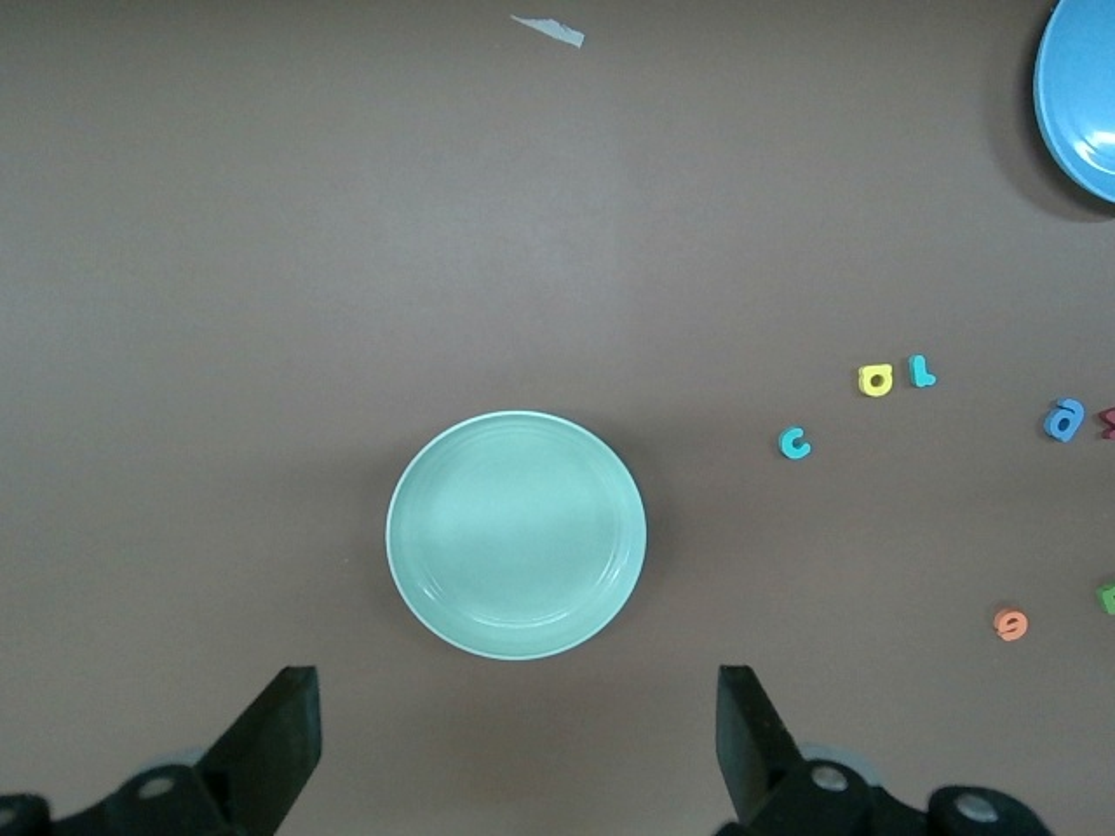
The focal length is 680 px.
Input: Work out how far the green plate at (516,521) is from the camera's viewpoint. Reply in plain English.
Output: In this image, the depth of the green plate at (516,521) is roughly 53.5 centimeters.
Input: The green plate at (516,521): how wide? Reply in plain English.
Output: From the image, the width of the green plate at (516,521) is estimated at 19.7 centimeters.
